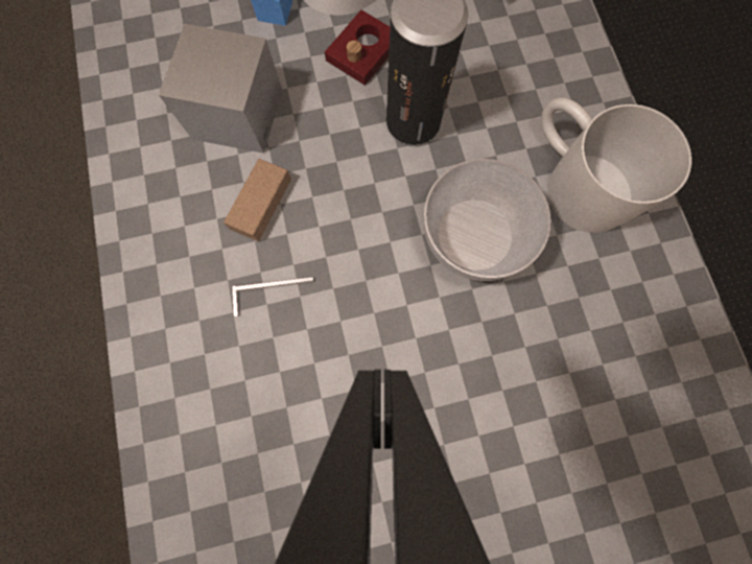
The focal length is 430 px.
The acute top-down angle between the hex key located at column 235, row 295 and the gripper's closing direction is 8 degrees.
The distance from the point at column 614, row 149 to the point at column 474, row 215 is 5.6 in.
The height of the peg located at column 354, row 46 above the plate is 0.5 in.
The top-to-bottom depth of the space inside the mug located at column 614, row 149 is 2.9 in.
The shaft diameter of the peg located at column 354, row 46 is 0.5 in.
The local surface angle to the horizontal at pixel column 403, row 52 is 90 degrees.
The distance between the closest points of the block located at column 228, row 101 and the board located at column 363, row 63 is 2.1 in.
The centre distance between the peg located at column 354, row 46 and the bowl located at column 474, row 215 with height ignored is 8.4 in.
